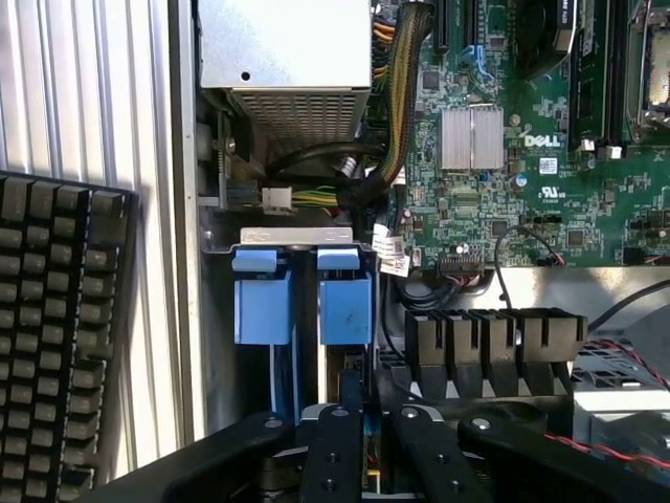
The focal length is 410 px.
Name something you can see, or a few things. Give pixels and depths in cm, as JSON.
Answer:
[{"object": "black keyboard", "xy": [58, 315], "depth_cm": 28.9}, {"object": "disk", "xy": [345, 312], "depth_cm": 16.8}]

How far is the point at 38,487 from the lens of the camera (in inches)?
11.80

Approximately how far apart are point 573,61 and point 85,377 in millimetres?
419

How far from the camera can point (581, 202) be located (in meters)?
0.305

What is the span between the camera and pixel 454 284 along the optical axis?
0.299 metres

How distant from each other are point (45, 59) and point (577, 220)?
421 mm

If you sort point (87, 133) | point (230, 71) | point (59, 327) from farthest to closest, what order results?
point (87, 133), point (59, 327), point (230, 71)

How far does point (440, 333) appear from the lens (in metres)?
0.235

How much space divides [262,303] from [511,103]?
0.244 m

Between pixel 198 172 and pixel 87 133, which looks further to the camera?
pixel 87 133

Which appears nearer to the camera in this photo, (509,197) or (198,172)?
(198,172)

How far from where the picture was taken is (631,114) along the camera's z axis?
299 millimetres

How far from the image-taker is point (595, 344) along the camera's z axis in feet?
1.004

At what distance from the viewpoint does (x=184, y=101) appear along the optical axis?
0.147 metres

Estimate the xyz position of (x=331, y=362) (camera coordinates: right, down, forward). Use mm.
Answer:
(-1, 45, 176)

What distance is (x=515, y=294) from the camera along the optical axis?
32.1 centimetres

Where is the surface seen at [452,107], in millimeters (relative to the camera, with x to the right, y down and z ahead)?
(86, -108, 297)

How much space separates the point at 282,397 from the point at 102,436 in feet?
0.674
